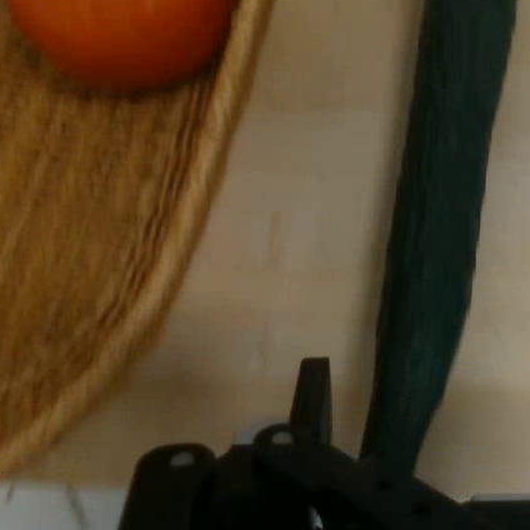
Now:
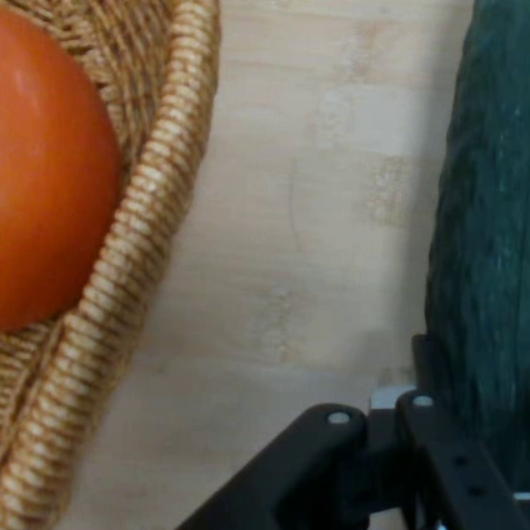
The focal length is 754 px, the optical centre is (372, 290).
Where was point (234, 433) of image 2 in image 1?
[315, 152]
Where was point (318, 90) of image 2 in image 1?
out of view
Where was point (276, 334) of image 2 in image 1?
[334, 92]
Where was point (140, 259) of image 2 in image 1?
[266, 1]
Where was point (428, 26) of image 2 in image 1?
out of view
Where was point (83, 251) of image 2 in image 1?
[218, 26]
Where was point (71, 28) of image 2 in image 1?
out of view
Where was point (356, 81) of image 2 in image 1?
out of view
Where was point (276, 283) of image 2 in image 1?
[330, 61]
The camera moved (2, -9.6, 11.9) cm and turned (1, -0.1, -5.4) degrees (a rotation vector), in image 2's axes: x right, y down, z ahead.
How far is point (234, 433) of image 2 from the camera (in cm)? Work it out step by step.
In image 1: (315, 152)
Lens distortion: small
Corrected for the turn = (315, 152) rotated by (-1, 0.1, 5.4) degrees = (329, 161)
Disparity in y = 161 - 433 = -272 px
Pixels from centre = 161 - 290 = -129 px
Depth = (focal length * move down - pixels from centre * move ahead) / disparity = (754 * (-9.6) - (-129) * 11.9) / (-272) = (-7238.4 - (-1535.1)) / (-272) = -5703.3 / (-272) = 21.0 cm
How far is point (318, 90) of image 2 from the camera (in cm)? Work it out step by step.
In image 1: out of view, so can't triangulate
Depth by eye ≈ 23.9 cm
